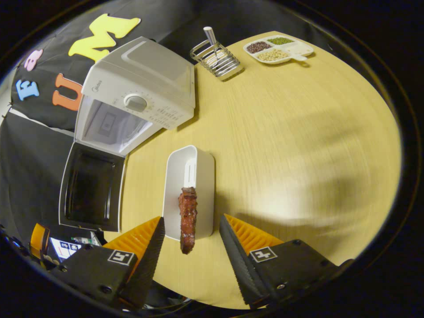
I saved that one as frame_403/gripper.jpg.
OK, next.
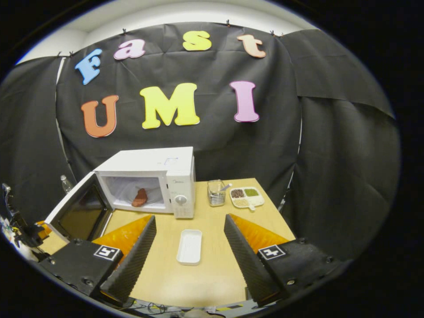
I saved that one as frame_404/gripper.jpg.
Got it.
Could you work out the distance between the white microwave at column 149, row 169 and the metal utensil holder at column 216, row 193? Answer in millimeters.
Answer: Somewhere around 323 millimeters.
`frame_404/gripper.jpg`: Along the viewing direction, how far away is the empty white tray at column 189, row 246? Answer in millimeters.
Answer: About 382 millimeters.
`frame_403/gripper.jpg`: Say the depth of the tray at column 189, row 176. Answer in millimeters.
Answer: 236 millimeters or so.
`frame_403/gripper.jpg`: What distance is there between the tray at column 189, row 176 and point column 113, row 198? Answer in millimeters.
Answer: I'd say 380 millimeters.
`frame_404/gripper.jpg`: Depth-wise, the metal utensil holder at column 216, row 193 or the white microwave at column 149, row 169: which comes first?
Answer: Closer: the white microwave
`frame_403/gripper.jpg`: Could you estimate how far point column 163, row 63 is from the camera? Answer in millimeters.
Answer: About 249 millimeters from the camera.
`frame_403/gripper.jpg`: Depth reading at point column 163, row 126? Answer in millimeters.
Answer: Depth: 300 millimeters.
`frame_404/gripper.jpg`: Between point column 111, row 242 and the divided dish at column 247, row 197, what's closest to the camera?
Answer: Closer: point column 111, row 242
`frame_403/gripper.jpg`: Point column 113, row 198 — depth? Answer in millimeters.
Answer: I'd say 404 millimeters.
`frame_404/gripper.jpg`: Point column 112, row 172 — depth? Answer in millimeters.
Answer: 449 millimeters.
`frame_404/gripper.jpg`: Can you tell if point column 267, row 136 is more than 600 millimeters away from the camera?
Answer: yes
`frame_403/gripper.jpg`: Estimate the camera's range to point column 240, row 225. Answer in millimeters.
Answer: Estimated at 116 millimeters.
